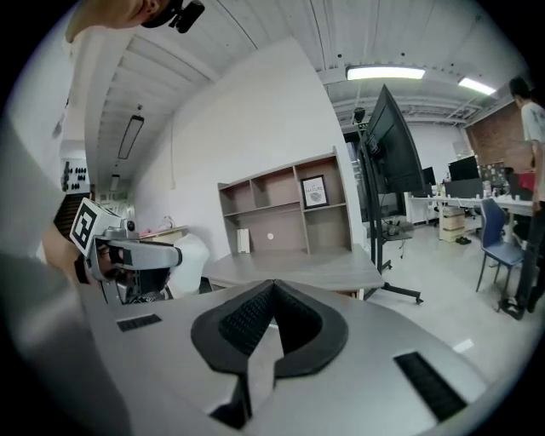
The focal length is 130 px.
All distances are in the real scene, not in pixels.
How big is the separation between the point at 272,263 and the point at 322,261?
0.284 metres

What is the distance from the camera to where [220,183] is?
0.981m

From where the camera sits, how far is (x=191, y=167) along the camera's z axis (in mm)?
1286

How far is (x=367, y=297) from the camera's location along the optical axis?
0.919 meters

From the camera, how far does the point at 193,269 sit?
148 millimetres

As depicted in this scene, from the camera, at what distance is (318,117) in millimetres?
741

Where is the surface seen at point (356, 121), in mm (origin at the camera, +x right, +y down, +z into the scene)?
(841, -972, 1002)

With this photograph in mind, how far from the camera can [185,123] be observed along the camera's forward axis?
4.265 ft

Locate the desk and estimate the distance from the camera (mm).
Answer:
(298,267), 624 mm

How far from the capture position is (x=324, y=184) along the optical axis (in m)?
0.775

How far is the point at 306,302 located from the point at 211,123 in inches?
63.48

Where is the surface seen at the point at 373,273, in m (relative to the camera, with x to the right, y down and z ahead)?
(0.390, 0.227, 0.405)

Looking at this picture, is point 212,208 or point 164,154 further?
point 164,154

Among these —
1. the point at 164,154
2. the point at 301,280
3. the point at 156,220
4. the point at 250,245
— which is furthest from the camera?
the point at 156,220

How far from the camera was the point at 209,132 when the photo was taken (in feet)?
3.702

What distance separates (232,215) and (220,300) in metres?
1.047

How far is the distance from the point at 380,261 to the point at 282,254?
3.215 feet

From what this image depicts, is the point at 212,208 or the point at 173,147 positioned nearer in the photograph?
the point at 212,208
